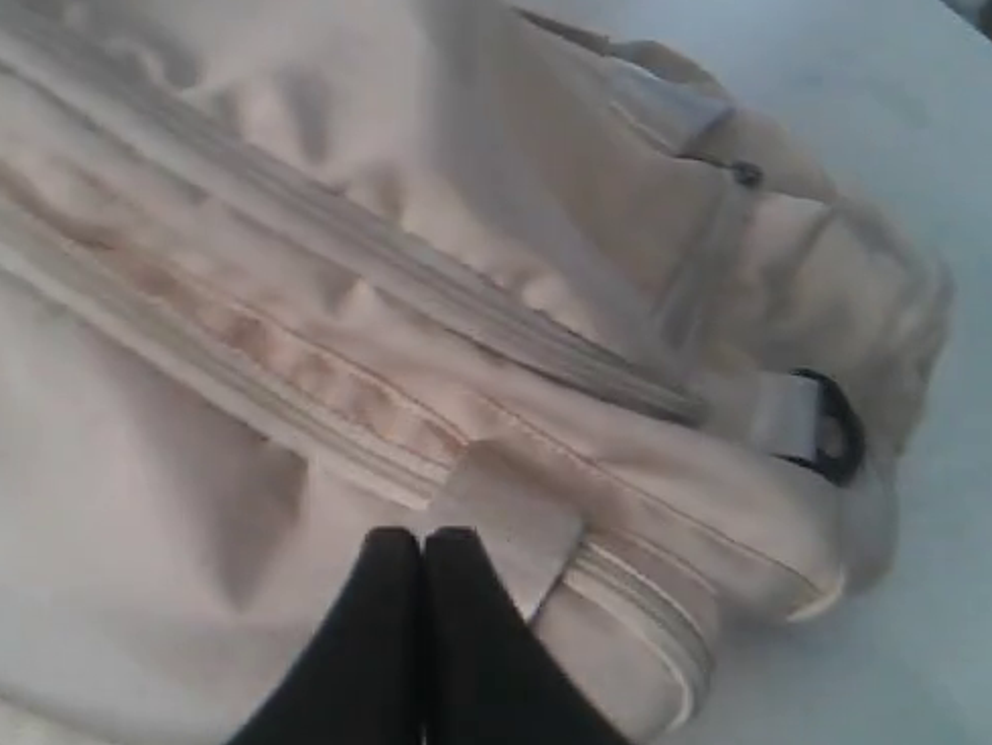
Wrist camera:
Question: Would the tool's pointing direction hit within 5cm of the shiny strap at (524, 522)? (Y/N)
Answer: N.

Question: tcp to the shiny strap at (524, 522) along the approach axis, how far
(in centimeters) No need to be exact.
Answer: 12

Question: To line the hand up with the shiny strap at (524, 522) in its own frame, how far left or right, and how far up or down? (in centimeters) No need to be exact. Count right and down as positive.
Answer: 3, 6

